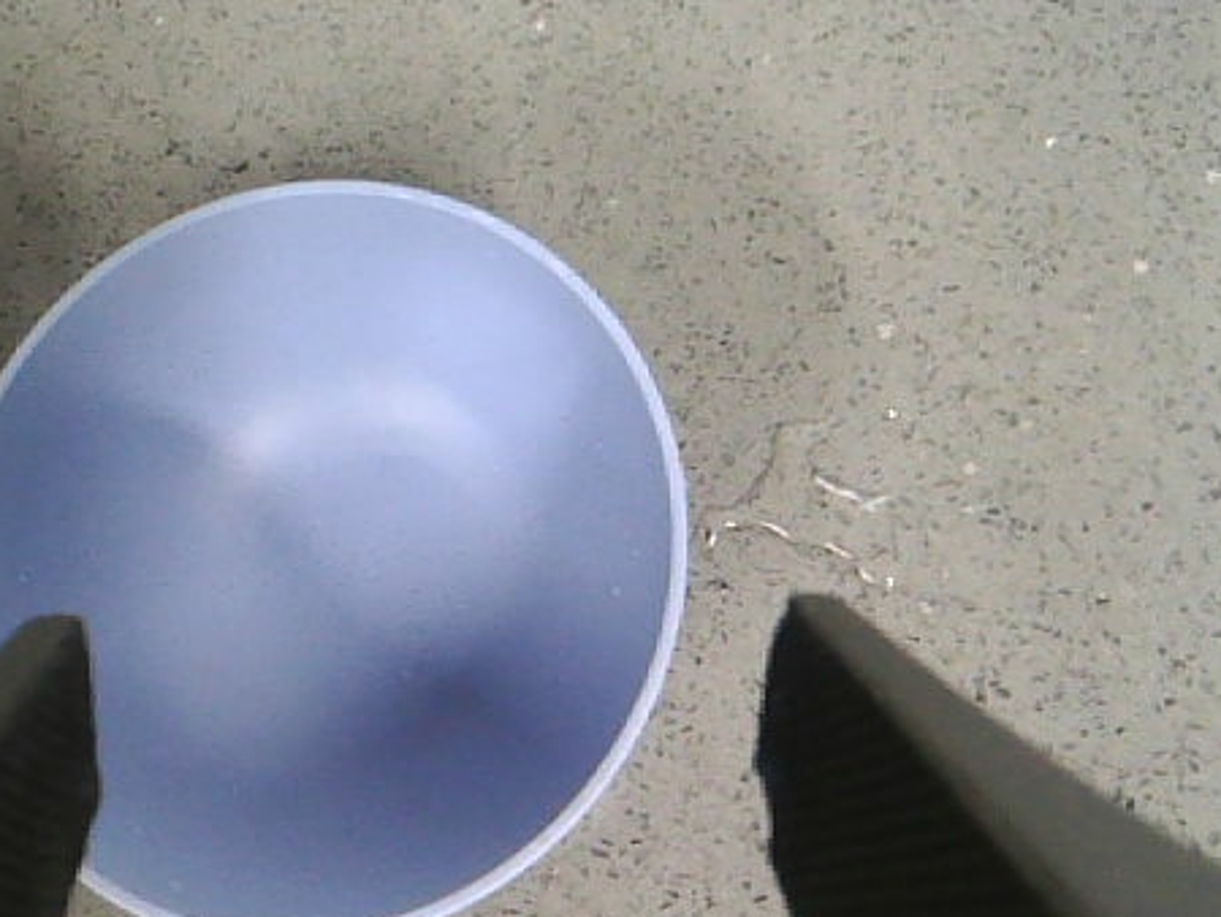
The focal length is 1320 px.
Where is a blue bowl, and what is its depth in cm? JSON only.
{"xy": [335, 451], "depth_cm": 33.5}
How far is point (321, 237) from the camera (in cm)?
29.7
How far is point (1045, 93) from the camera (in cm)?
34.7
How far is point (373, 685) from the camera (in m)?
0.32
